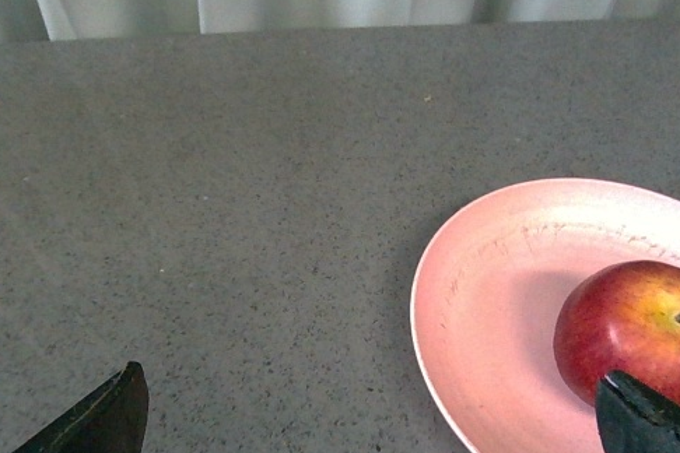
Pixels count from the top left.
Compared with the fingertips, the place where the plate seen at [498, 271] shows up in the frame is higher.
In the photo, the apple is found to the right of the gripper.
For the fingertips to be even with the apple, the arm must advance 12.9cm.
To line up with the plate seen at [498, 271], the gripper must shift right.
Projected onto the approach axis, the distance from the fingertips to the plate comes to 22.7cm.
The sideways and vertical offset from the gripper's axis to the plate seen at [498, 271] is 10.8cm right and 10.9cm down.
